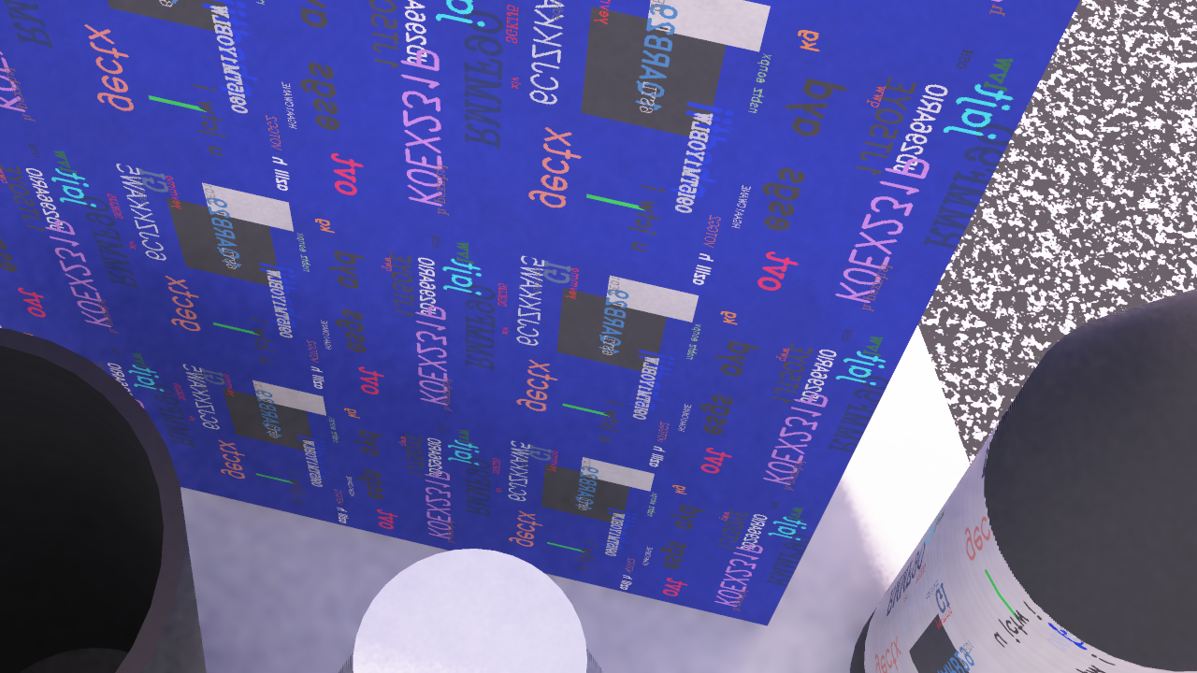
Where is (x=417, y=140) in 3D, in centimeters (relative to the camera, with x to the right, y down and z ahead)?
(-2.5, -2.7, 21.4)

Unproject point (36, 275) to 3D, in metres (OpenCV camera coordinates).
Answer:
(-0.099, -0.011, 0.273)

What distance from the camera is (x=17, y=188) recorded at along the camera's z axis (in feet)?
0.82

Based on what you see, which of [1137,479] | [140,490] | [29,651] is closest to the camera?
[1137,479]

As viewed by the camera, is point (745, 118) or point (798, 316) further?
point (798, 316)

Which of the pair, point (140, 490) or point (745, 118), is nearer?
point (745, 118)

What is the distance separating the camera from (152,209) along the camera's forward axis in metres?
0.24

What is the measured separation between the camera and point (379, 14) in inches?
7.59

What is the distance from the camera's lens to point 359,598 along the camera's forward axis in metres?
0.34

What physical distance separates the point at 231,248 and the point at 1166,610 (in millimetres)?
153

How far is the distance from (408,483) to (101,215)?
0.09 m

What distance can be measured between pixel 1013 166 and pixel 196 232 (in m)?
0.24

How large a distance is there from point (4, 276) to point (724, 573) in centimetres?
15.1

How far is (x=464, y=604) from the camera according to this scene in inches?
7.96

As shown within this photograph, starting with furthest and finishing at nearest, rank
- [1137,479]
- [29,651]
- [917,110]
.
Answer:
1. [29,651]
2. [1137,479]
3. [917,110]

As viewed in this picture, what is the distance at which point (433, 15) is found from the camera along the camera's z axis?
0.626 ft

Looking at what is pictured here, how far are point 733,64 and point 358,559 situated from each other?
0.19 m

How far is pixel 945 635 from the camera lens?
0.27 metres

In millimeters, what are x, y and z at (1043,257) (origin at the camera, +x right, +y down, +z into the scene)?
(114, -20, 397)

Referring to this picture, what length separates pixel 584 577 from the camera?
33.9cm

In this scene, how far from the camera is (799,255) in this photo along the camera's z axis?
21.7cm

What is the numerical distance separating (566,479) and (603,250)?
0.267 feet

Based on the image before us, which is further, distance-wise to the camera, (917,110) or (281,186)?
(281,186)
